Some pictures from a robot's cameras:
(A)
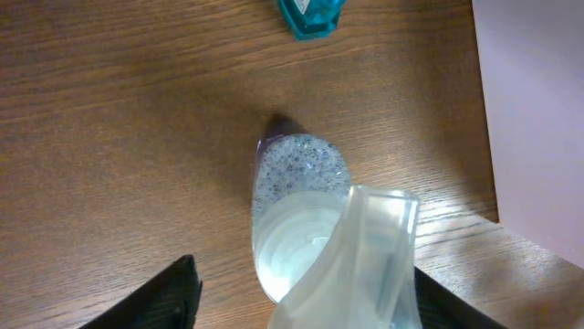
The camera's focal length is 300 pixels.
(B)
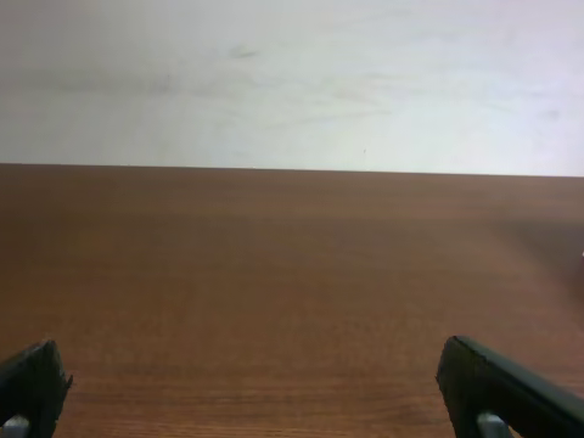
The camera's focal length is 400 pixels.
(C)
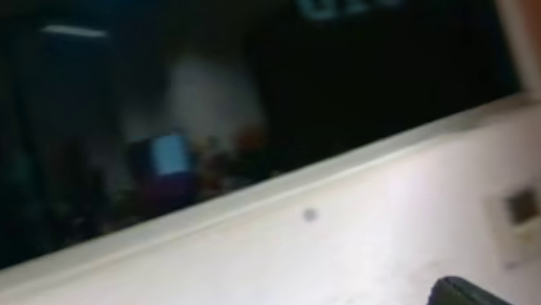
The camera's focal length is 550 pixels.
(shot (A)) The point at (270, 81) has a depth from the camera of 8.3 inches.
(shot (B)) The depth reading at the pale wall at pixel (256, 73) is 21.8 inches.
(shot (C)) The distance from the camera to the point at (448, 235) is 36.9 inches.
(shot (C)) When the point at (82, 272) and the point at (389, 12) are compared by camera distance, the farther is the point at (389, 12).
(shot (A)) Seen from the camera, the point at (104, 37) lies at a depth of 7.7 inches.
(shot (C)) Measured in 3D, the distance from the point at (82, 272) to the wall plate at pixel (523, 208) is 29.6 inches.
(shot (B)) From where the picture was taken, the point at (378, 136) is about 24.1 inches away.
